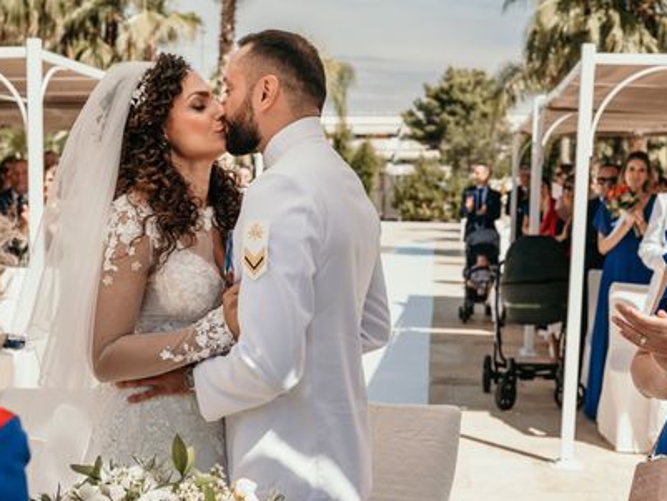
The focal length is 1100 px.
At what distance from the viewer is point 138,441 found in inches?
109

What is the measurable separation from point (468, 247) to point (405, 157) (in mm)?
56495

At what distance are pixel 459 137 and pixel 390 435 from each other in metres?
48.1

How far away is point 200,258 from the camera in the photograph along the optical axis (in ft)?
9.21

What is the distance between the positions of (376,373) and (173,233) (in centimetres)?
815

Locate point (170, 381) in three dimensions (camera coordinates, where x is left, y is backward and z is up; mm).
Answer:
(409, -2756, -330)

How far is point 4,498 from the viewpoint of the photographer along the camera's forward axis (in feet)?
3.73

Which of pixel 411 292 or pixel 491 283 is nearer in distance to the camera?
pixel 491 283

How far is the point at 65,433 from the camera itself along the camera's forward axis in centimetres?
301

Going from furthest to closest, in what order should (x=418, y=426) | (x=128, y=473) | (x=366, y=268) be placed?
(x=418, y=426)
(x=366, y=268)
(x=128, y=473)

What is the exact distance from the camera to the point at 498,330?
30.0 feet

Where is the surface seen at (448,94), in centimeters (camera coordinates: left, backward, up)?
(-714, -6841, 972)

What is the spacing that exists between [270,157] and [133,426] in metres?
0.78

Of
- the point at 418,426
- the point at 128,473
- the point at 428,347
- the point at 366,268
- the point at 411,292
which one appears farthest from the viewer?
the point at 411,292

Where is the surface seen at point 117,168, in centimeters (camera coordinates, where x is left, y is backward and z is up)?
(57, -289, 21)

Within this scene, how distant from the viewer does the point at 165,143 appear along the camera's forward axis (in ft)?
9.50

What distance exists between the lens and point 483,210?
15207 mm

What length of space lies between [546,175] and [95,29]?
1059 centimetres

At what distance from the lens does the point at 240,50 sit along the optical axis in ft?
8.76

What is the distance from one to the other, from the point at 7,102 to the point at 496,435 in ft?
26.8

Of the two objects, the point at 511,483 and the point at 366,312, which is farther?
the point at 511,483

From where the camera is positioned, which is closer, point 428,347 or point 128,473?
point 128,473

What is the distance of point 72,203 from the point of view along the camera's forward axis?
292cm
